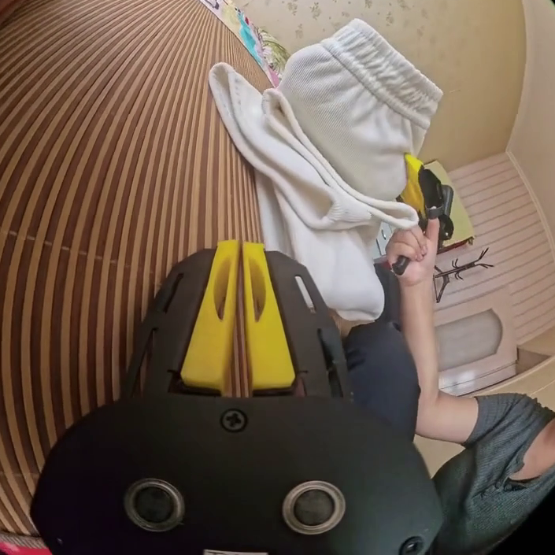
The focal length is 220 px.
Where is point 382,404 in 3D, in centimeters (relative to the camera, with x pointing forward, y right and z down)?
(30.4, 17.0, 20.2)

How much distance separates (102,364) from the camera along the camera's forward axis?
0.246 feet

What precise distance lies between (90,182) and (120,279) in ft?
0.18

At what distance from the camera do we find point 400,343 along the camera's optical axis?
360 millimetres

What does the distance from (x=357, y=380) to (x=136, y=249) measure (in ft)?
1.21

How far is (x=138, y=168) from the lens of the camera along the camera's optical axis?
106mm

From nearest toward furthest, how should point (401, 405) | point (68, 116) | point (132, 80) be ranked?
point (68, 116)
point (132, 80)
point (401, 405)

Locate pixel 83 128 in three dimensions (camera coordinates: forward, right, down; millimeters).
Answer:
(71, -105, -79)

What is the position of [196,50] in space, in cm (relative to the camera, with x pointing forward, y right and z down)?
(18.9, -10.4, -32.0)

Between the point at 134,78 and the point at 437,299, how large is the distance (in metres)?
2.96

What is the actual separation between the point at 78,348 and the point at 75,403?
0.98 inches

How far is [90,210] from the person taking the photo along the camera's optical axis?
0.255ft

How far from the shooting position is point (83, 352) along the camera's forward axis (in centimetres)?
6.8

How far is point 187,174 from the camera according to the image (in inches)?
5.81

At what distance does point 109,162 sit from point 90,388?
0.12m

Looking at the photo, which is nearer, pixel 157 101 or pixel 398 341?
pixel 157 101

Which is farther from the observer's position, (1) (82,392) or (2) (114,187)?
(2) (114,187)

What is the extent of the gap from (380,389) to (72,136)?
17.78 inches

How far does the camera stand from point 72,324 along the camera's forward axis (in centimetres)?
6.6

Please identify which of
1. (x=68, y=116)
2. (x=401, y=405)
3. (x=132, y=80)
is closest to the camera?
(x=68, y=116)

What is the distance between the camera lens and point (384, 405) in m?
0.30

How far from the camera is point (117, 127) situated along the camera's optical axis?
9.2 centimetres

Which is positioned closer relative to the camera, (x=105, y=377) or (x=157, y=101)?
(x=105, y=377)
